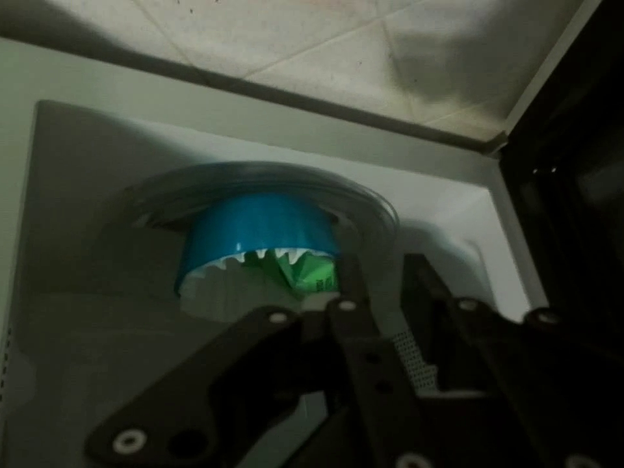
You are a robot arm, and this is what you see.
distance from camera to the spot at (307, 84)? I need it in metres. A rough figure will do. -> It's about 0.31 metres away.
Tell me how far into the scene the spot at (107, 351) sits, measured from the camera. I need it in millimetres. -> Close to 421 millimetres.
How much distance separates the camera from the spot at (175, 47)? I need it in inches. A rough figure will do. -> It's about 10 inches away.
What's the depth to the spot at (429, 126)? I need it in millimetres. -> Somewhere near 366 millimetres.
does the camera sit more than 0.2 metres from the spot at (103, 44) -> Yes
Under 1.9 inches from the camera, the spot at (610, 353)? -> No
